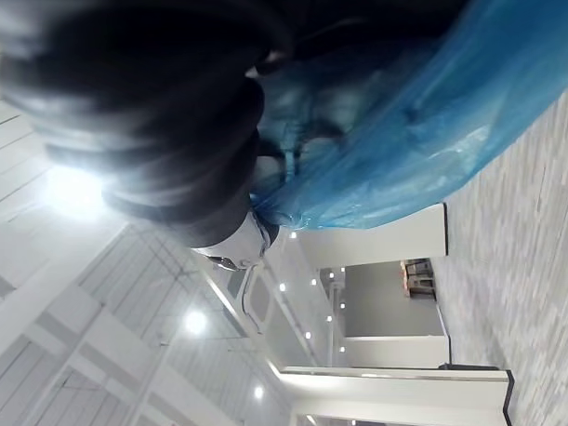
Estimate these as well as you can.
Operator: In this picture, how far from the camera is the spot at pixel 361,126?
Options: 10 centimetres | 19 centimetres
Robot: 19 centimetres
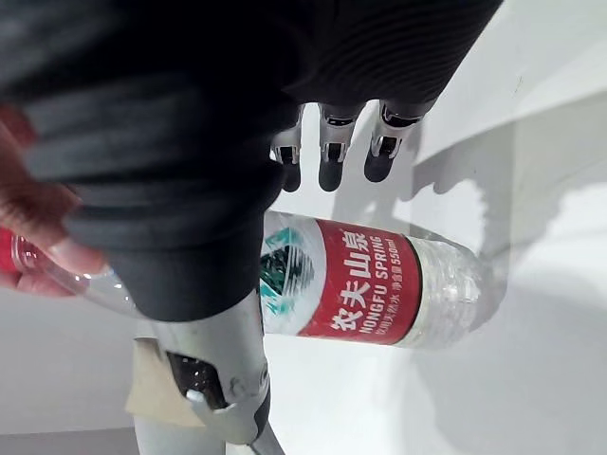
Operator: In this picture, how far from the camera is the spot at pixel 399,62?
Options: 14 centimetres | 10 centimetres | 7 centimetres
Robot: 7 centimetres
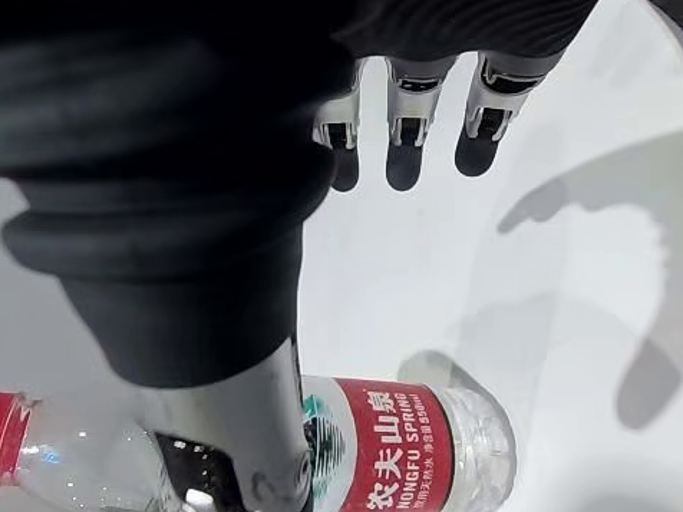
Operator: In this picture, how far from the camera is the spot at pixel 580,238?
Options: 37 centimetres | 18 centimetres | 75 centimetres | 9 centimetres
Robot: 18 centimetres
